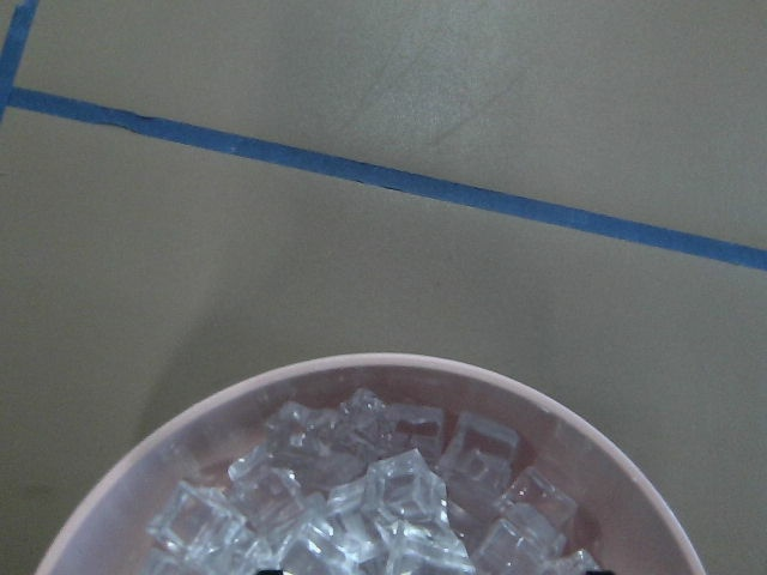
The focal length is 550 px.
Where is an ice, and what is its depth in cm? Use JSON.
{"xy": [531, 488], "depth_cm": 20.1}
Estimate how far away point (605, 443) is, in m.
0.160
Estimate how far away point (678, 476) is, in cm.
25.9
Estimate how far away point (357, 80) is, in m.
0.271
